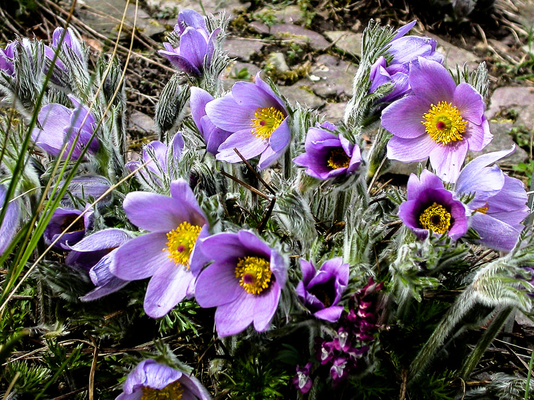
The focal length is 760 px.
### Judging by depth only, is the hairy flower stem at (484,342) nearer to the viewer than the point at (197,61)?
yes

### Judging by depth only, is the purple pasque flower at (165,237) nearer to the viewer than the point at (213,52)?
yes

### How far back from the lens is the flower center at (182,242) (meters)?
0.349 m

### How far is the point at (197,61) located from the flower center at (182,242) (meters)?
0.124 m

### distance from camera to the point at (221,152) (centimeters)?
39.4 cm

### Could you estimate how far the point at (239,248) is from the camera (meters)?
0.333 m

